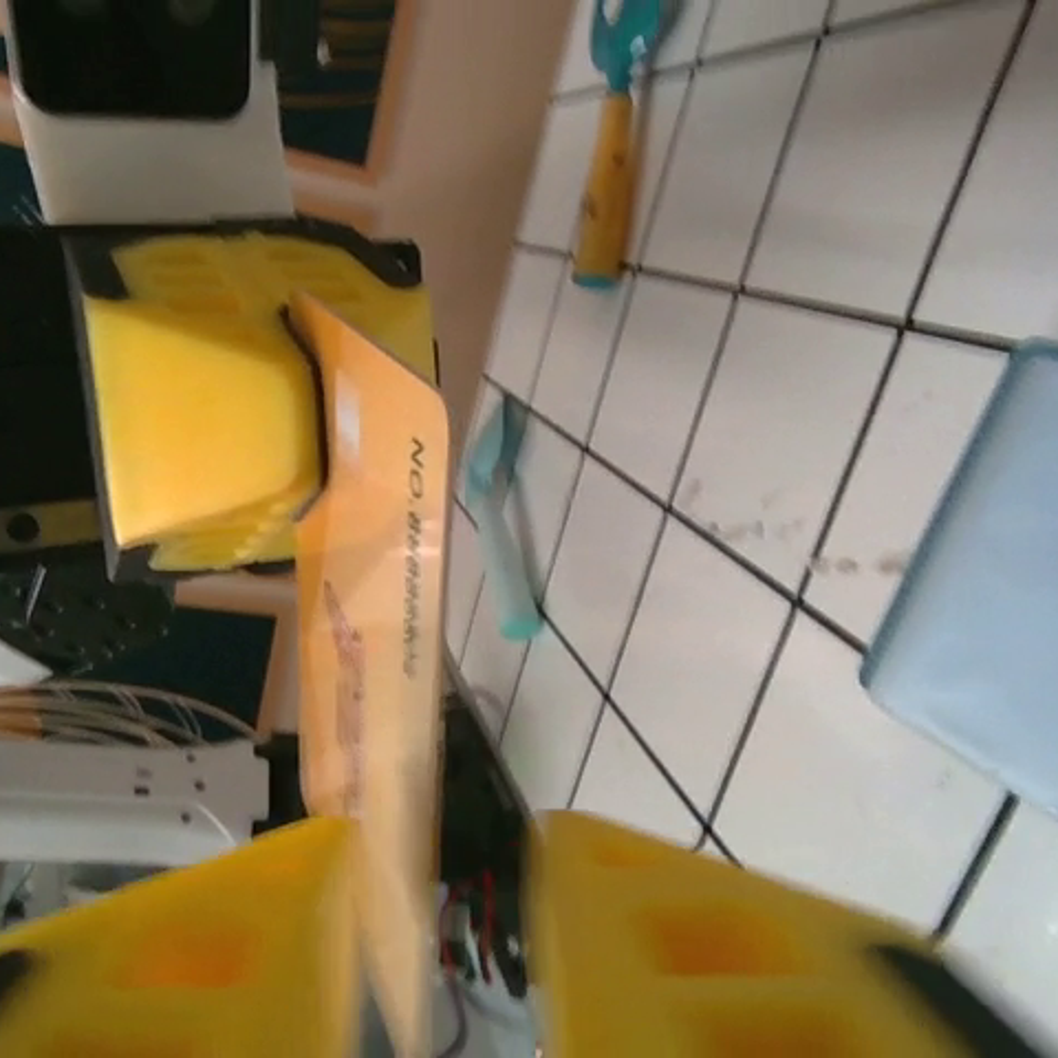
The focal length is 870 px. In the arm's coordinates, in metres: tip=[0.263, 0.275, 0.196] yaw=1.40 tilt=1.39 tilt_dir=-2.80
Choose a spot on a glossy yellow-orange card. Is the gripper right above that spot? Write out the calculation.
Glossy yellow-orange card: at (373, 530)
Going straight down, the gripper lands at: (448, 859)
Error right in the picture ≈ 0.012 m (measured in the arm's xy plane; from this camera angle, the point appears left of the landing spot)
Error up in the picture ≈ 0.031 m
Picture right, in the arm's axes = (cos(yaw), sin(yaw)) = (cos(1.40), sin(1.40)) = (0.170, 0.985)
Picture up, in the arm's axes = (-sin(yaw), cos(yaw)) = (-0.985, 0.170)
Move = error right × picture right + error up × picture up = 0.012 × (0.170, 0.985) + 0.031 × (-0.985, 0.170) = (-0.028, 0.017) m
Target = tip + move = (0.263, 0.275) + (-0.028, 0.017) = (0.235, 0.292) m
Length of the move = √((-0.028)² + 0.017²) = 0.033 m
Lined up (within 0.02 m)? 0.033 ≥ 0.02, so no
